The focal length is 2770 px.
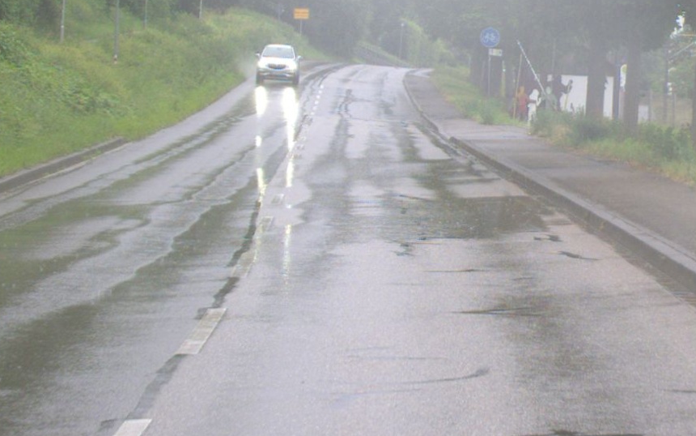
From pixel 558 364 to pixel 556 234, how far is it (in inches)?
482

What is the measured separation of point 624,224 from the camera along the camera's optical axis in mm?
28247

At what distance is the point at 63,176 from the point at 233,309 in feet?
70.8

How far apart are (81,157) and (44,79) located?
12.0 metres

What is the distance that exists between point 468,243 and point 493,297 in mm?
6447

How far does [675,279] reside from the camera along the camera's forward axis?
70.8 ft

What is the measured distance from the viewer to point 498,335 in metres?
16.7

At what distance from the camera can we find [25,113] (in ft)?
151

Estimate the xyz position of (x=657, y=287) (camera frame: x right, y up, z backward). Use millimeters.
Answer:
(2298, -510, -20553)

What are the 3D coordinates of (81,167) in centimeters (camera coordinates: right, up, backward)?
(-402, 76, -4220)

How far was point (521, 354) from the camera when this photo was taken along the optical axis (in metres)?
15.6

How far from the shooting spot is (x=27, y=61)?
55.2m

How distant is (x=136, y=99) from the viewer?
205 ft

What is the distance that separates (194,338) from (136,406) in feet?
10.8

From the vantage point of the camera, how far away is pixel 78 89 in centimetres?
5707

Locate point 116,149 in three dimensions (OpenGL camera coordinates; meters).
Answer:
(-4.04, 1.19, -48.88)

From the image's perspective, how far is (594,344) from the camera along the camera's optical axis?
16.5 m
